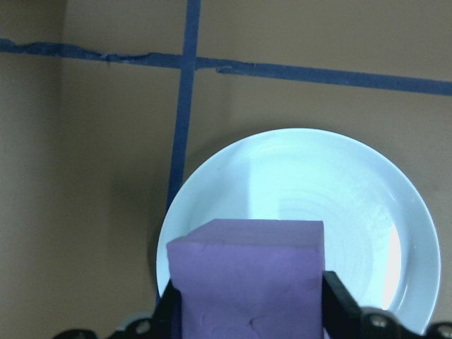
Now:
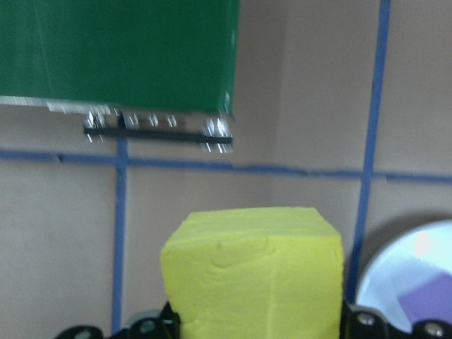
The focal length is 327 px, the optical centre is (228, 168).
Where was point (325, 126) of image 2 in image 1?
out of view
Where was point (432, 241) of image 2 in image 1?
[282, 162]
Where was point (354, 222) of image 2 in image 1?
[171, 128]
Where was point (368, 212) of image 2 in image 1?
[191, 116]
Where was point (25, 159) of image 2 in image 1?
out of view
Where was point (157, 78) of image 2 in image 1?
out of view
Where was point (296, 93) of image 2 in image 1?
out of view
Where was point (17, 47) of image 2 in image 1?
out of view
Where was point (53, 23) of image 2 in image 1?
out of view
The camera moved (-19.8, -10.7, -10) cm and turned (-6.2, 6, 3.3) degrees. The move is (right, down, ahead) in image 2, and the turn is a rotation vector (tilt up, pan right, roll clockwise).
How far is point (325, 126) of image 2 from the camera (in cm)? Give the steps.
Same point in image 1: out of view, so can't triangulate
Depth ≈ 31.8 cm
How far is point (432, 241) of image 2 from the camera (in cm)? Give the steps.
Same point in image 1: (282, 162)
Lens distortion: small
Corrected for the turn = (282, 162) rotated by (6.2, -6, -3.3) degrees = (246, 125)
Disparity in x = 246 − 432 = -186 px
Pixels from centre = 246 − 228 = 18 px
Depth = (focal length × move right − pixels from centre × move ahead) / disparity = (327 × (-19.8) − 18 × (-10)) / (-186) = (-6474.6 − (-180)) / (-186) = -6294.6 / (-186) = 33.8 cm
